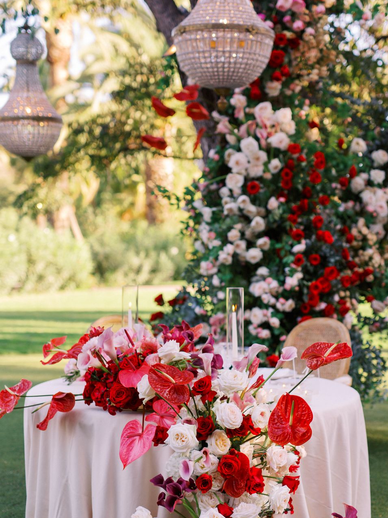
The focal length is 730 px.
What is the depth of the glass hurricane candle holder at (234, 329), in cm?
303.5
